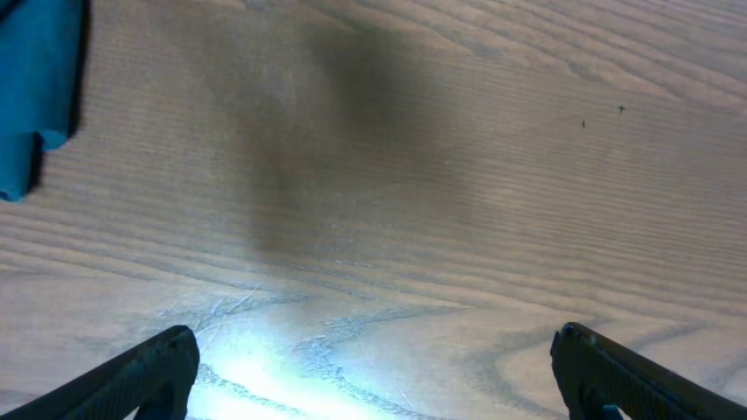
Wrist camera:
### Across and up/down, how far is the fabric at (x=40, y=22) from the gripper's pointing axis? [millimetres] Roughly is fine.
178 to the left, 74 up

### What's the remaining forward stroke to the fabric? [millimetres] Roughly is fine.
152

